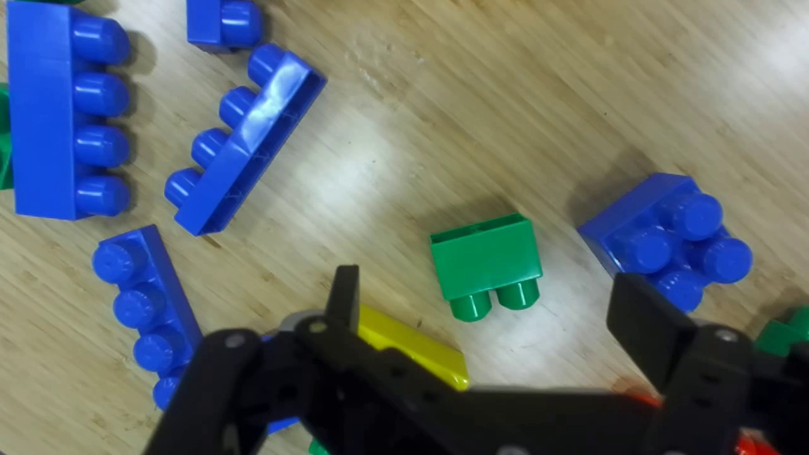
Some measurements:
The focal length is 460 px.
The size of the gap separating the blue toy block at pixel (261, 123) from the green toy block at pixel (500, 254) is 4.5 in.
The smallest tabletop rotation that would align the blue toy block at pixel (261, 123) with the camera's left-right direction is 52 deg.
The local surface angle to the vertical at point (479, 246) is 79 deg.
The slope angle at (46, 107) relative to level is 1 deg.
